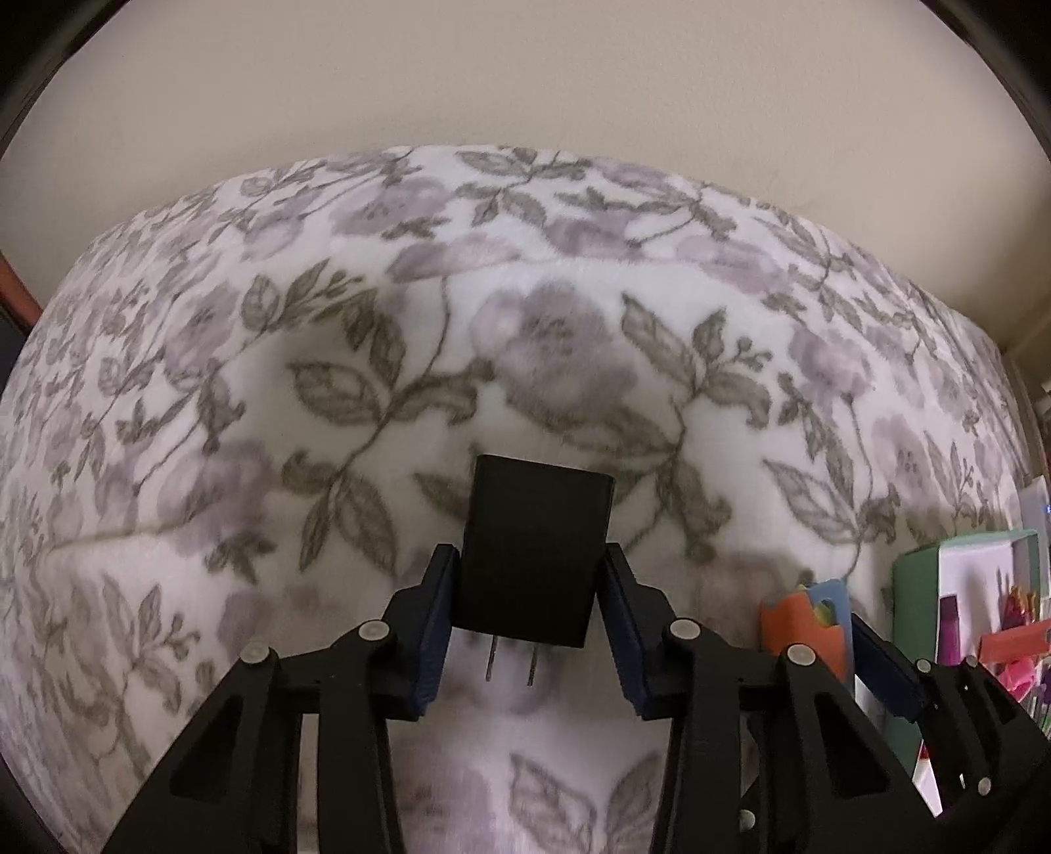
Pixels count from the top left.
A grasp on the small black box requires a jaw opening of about 3.8 cm.
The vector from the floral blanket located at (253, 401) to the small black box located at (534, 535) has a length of 14.3 cm.
